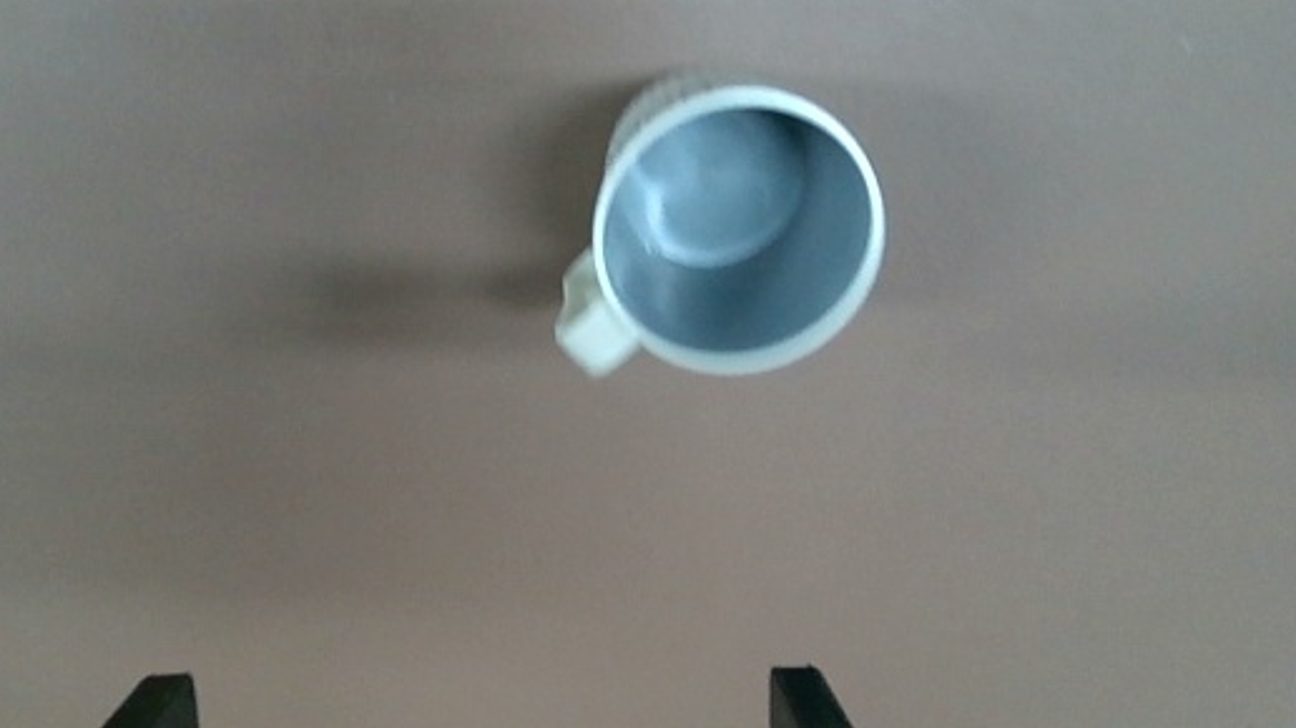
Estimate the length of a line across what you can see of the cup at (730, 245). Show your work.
Real span ≈ 8.4 cm
Edge pixels: (690, 367), (782, 91)
Apparent span = √((782 − 690)² + (367 − 91)²) = 291 px
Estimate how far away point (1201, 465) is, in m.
0.392
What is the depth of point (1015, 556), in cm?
41.3
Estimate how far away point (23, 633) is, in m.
0.468
